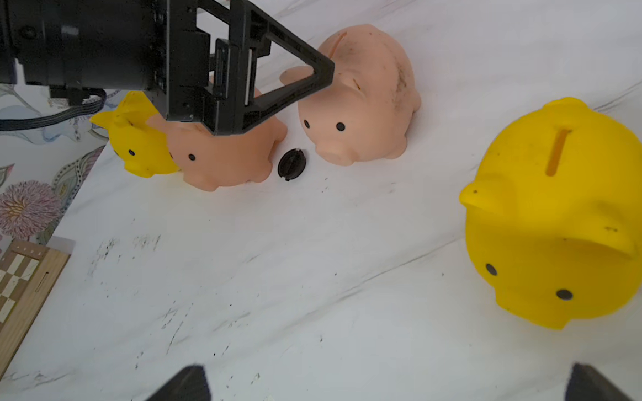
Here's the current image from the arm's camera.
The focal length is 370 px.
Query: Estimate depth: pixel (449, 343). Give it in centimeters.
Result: 25.9 cm.
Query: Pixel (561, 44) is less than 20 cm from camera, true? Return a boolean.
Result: False
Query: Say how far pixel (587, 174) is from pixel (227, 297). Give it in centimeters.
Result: 34.0 cm.
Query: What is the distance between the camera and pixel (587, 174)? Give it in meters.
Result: 0.157 m.
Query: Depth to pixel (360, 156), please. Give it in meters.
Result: 0.318 m.
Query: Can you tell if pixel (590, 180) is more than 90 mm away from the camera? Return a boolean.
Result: True
